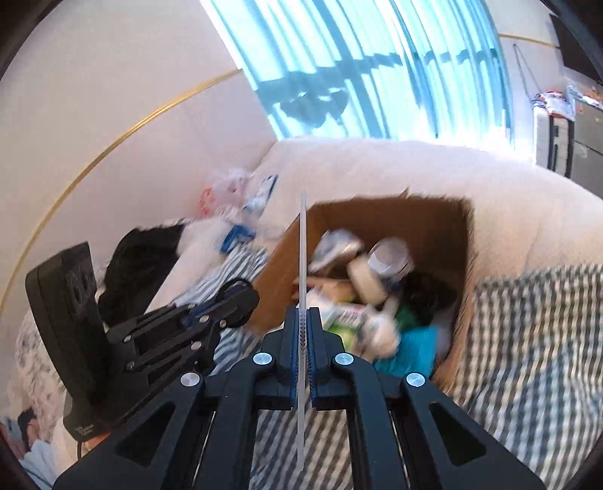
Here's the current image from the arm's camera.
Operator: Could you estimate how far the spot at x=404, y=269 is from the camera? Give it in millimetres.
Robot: About 232mm.
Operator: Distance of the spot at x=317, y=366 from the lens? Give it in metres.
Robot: 0.076m.
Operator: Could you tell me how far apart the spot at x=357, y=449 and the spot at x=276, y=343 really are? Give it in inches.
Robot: Approximately 2.2in.
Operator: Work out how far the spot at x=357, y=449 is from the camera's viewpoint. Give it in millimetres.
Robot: 43mm from the camera.
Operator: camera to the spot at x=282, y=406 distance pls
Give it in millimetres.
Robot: Depth: 68mm.
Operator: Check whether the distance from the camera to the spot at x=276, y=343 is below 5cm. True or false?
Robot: false
